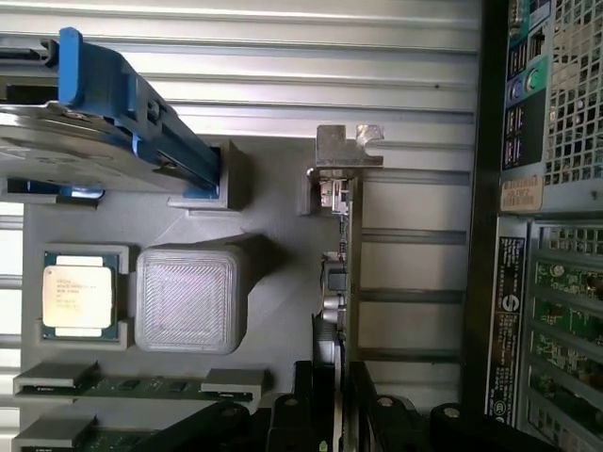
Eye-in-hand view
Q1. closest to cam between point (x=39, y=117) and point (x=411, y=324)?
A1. I'd say point (x=39, y=117).

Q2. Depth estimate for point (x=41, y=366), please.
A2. The camera is 23 centimetres from point (x=41, y=366).

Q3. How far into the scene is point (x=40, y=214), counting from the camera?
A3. Roughly 24 centimetres.

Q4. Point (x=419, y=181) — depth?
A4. Somewhere near 24 centimetres.

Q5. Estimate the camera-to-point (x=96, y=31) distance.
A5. Approximately 24 centimetres.

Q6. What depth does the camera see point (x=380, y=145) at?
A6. It's roughly 24 centimetres from the lens.

